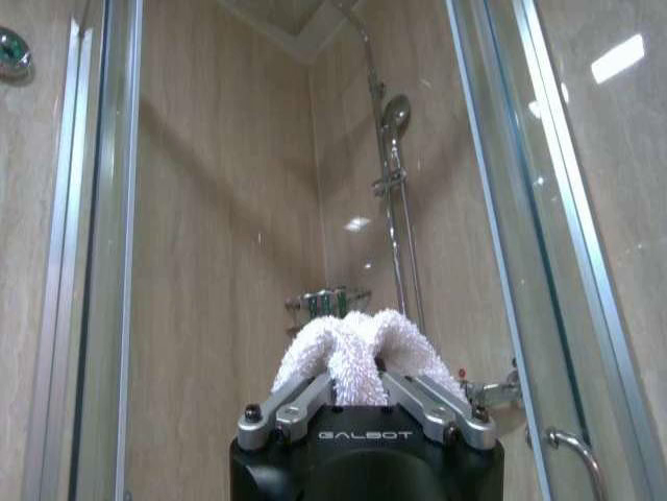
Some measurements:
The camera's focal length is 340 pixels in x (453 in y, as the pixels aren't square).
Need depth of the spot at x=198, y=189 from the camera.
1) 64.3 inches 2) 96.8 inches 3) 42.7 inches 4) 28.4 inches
3
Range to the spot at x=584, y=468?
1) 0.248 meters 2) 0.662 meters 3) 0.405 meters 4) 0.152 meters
3
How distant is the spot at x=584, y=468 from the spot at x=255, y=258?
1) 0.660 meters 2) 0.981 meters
2
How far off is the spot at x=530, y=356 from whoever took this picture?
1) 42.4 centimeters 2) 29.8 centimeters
1
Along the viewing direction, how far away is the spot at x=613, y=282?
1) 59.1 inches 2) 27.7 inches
2
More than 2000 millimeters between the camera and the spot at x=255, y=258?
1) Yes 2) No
2
